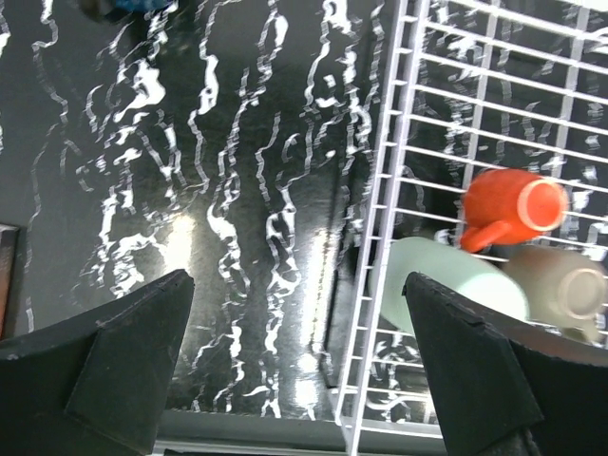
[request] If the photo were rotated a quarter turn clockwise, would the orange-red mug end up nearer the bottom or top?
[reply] bottom
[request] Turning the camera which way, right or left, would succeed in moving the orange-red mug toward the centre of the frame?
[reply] right
